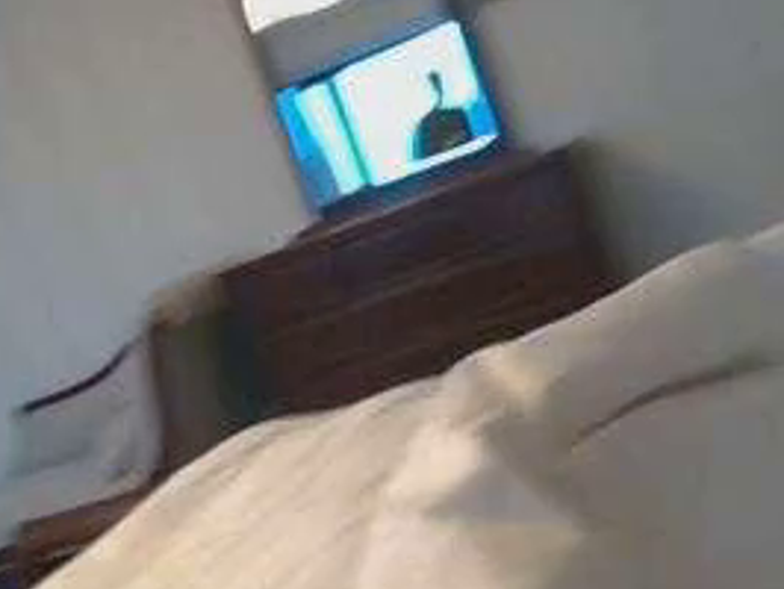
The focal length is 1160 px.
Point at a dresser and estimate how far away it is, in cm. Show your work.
Pixel: (372, 298)
Edges: (251, 346), (594, 219)
Apparent span = √((594 - 251)² + (346 - 219)²) = 366 px
Physical span ≈ 111.2 cm
Depth = focal length × physical span / apparent span = 1160 × 111.2 / 366 = 352.4 cm
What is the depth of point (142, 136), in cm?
403.1
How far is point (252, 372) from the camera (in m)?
3.946
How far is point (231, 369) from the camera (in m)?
3.803
